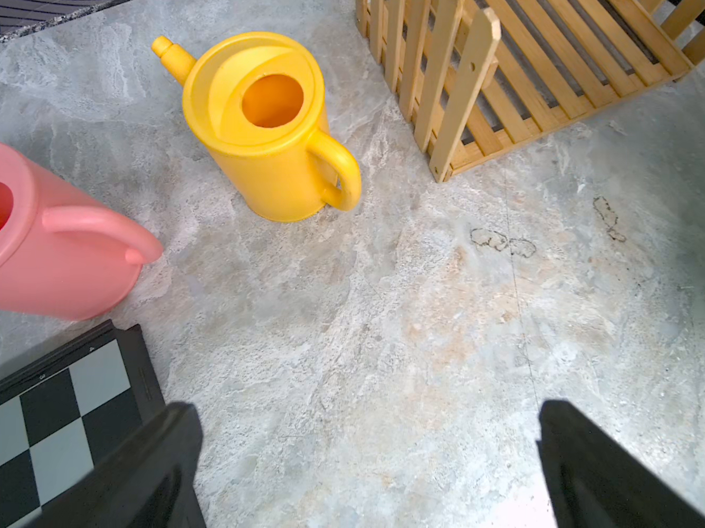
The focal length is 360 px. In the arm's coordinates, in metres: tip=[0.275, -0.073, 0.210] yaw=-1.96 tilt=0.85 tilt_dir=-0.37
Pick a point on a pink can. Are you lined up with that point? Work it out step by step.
Pink can: pixel (3, 235)
Spot straight below the gripper: (373, 386)
Error right in the image: about -0.212 m
Error up in the image: about 0.079 m
Image right, in the arm's axes = (cos(yaw), sin(yaw)) = (cos(-1.96), sin(-1.96)) = (-0.379, -0.925)
Image up, in the arm's axes = (-sin(yaw), cos(yaw)) = (0.925, -0.379)
Move = error right * image right + error up * image up = -0.212 * (-0.379, -0.925) + 0.079 * (0.925, -0.379) = (0.153, 0.166) m
New position = tip + move = (0.275, -0.073) + (0.153, 0.166) = (0.428, 0.093) m
Distance to move = sqrt(0.153^2 + 0.166^2) = 0.226 m
Lined up (within 0.02 m)? 0.226 >= 0.02, so no
